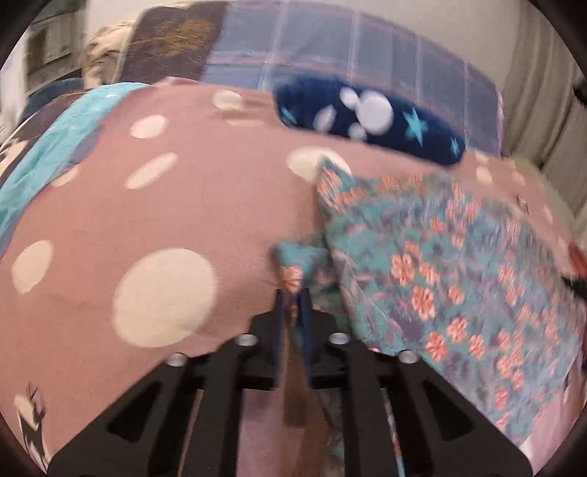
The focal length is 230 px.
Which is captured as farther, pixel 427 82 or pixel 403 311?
pixel 427 82

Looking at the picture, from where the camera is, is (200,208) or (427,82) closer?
(200,208)

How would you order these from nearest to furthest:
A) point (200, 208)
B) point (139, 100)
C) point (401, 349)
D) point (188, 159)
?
1. point (401, 349)
2. point (200, 208)
3. point (188, 159)
4. point (139, 100)

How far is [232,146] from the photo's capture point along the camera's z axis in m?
0.247

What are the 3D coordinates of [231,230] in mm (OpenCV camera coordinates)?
(-42, -6, 154)

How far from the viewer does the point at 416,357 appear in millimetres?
62

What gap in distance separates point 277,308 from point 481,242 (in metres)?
0.210

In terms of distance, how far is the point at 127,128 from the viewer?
0.305 meters

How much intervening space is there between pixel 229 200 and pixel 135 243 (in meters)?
0.083

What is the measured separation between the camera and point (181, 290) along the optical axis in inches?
4.64

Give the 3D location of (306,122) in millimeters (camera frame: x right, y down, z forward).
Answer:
(23, -172, 302)

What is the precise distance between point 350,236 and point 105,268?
0.574ft

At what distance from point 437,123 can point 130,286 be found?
467 millimetres

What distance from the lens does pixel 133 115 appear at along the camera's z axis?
1.042 ft

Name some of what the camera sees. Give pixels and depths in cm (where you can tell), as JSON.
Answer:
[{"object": "blue plaid blanket", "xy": [330, 55], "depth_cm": 63.4}, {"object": "turquoise cloth", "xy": [48, 154]}, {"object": "pink dotted bedspread", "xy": [147, 220], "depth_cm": 15.8}]

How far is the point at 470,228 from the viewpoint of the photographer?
0.576 ft

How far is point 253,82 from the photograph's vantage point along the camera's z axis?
25.42 inches

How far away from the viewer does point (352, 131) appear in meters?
0.311
